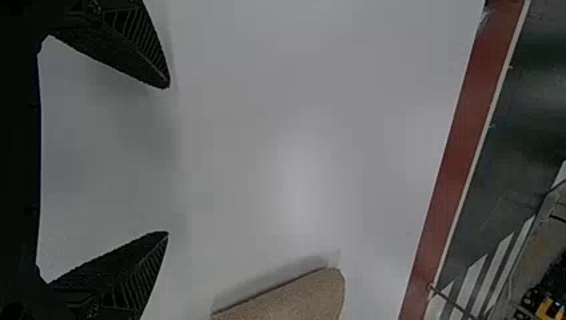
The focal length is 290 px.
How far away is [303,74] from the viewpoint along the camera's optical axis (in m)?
0.241

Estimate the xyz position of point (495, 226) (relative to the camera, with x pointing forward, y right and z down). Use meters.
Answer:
(3.729, 2.772, 0.877)

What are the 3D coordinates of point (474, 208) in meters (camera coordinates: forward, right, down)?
(3.035, 2.026, 0.529)

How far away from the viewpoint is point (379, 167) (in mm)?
351

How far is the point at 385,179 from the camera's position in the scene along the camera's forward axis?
0.369m

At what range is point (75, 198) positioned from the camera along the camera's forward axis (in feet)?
0.582

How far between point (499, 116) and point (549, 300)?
6549mm

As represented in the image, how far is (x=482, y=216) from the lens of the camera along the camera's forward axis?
328.0cm

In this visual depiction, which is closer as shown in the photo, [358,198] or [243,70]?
[243,70]

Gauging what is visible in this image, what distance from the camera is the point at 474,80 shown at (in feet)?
7.013

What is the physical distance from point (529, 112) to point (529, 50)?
0.843 metres

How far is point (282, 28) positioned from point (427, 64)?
20.6cm

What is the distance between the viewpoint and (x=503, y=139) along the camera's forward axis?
2859 mm

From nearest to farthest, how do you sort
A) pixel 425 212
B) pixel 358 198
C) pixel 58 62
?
pixel 58 62
pixel 358 198
pixel 425 212

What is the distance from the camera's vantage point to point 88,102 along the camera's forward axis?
0.540 feet

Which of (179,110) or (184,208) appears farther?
(184,208)

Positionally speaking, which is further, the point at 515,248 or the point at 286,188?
the point at 515,248

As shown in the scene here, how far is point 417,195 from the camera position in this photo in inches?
17.16

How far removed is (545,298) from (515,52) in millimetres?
7019

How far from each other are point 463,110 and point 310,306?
2368mm

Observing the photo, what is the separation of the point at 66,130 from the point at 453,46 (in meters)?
0.397

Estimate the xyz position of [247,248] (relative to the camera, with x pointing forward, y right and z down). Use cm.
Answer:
(27.6, -3.4, 8.6)

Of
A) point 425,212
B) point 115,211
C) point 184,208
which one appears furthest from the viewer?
point 425,212
